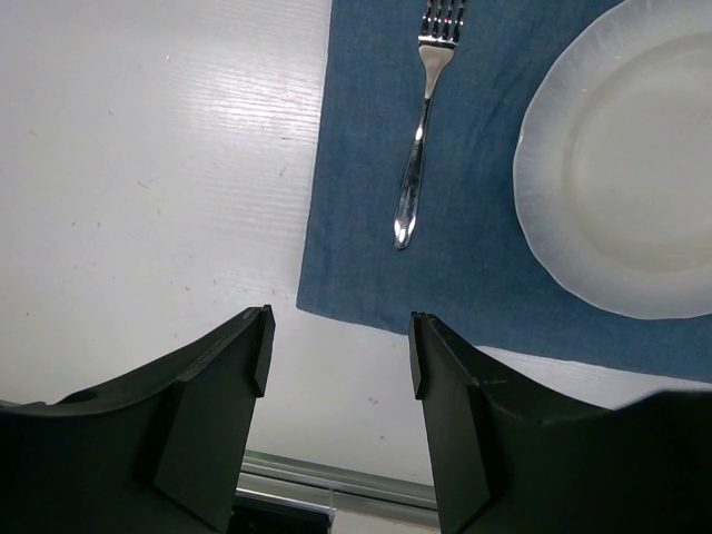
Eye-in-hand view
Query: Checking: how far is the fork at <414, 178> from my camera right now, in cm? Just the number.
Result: 32.1
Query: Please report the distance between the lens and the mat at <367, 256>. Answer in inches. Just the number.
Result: 13.4
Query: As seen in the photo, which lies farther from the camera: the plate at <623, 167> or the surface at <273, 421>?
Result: surface at <273, 421>
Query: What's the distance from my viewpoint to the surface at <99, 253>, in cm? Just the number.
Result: 37.3
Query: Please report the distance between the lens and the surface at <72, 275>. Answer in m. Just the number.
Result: 0.384
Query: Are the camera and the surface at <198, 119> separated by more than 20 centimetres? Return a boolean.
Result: True
